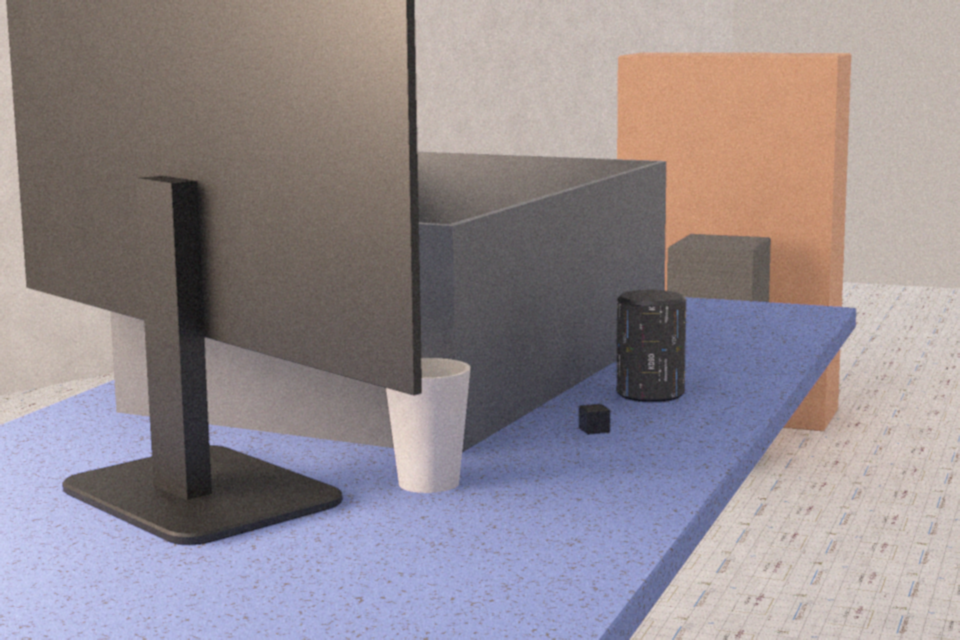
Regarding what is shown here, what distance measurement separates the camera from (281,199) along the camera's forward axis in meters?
1.214

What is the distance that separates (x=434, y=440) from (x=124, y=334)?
434 mm

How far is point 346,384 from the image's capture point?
152.6cm

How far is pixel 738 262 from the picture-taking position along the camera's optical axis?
3.560m

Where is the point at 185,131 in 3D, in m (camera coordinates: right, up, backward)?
(-0.244, 0.156, -1.302)

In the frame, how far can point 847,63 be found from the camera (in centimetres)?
396.8

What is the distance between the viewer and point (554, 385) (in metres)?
1.695

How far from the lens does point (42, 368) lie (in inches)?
179.01

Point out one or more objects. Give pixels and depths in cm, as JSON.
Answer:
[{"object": "cube", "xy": [594, 419], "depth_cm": 155.2}, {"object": "monitor", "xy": [223, 216], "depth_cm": 127.8}]

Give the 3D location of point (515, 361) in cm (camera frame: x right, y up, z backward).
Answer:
(3.6, -4.2, -159.6)

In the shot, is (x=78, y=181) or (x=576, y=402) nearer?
(x=78, y=181)

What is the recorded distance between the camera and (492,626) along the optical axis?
1.088 m

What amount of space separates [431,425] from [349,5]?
401mm

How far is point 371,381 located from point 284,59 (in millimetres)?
252

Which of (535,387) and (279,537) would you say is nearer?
(279,537)

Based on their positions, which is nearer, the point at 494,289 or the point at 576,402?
the point at 494,289

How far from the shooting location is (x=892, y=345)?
16.299 feet

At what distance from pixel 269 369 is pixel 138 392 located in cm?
16.8
